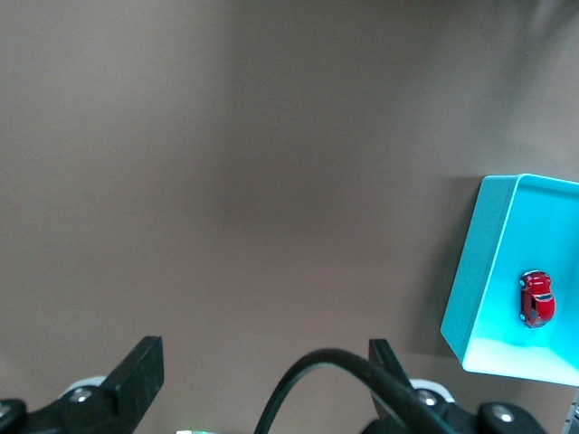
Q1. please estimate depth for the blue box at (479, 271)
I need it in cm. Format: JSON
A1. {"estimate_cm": 51.7}

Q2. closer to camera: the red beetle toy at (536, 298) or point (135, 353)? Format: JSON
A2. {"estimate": "point (135, 353)"}

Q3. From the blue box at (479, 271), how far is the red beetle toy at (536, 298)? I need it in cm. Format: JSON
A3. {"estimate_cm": 14.9}

